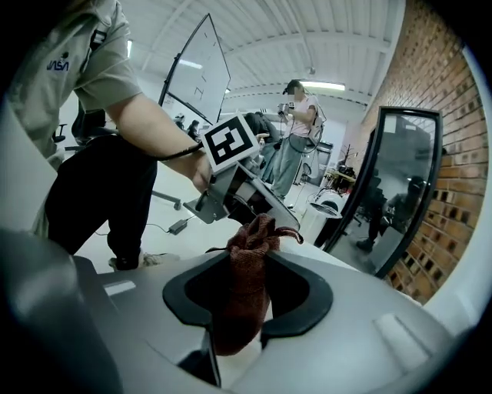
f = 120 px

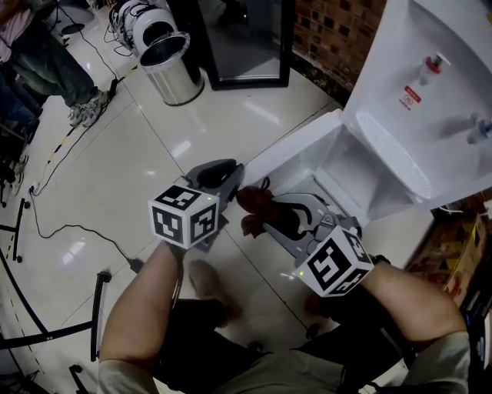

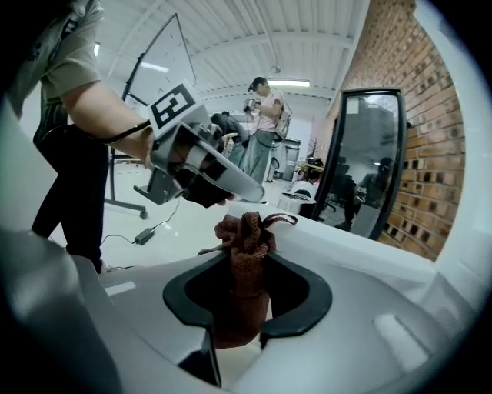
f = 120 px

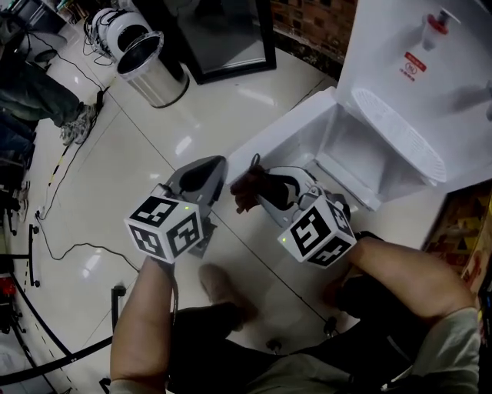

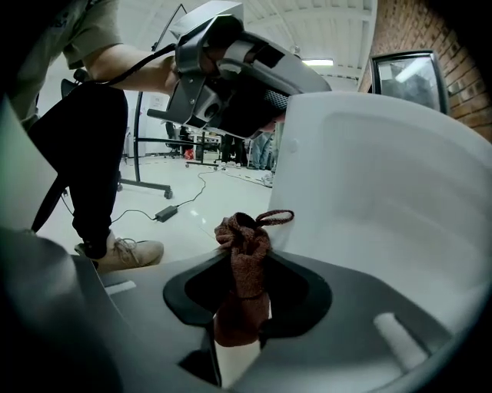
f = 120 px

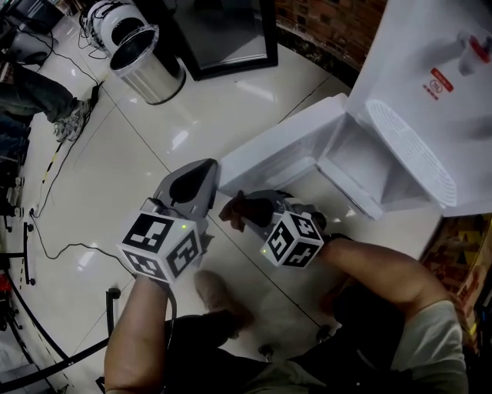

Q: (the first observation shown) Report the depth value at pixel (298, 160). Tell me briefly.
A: Looking through the camera, pixel (298, 160) is about 133.9 cm away.
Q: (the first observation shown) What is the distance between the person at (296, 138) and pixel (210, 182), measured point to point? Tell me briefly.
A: The 3D distance between the person at (296, 138) and pixel (210, 182) comes to 139.8 cm.
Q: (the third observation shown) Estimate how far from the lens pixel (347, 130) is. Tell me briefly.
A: The distance between the lens and pixel (347, 130) is 48.2 cm.
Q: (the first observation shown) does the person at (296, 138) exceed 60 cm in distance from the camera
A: Yes
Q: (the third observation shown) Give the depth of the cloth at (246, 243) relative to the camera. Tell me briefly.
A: The cloth at (246, 243) sits 9.8 cm from the camera.
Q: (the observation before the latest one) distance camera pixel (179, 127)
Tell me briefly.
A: Pixel (179, 127) lies at roughly 285.9 cm from the camera.
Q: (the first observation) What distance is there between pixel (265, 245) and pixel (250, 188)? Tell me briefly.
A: The segment joining pixel (265, 245) and pixel (250, 188) has a length of 7.8 cm.
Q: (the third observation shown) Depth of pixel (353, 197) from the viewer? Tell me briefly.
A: From the lens, pixel (353, 197) is about 47.9 cm away.
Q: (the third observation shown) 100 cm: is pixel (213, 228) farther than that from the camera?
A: No
